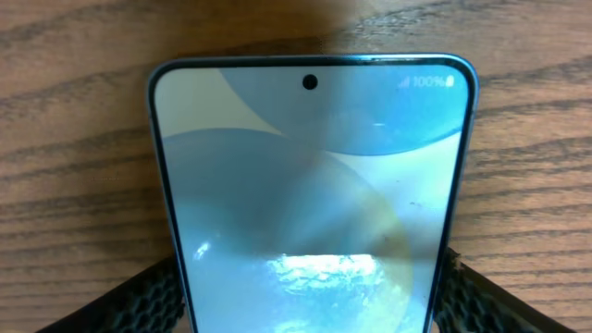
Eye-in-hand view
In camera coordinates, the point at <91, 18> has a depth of 71 millimeters.
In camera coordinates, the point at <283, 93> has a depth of 68 millimeters.
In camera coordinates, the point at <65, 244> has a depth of 94 millimeters.
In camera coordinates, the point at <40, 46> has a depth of 74 millimeters.
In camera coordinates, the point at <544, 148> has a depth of 83 millimeters.
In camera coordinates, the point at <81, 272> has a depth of 98 millimeters.
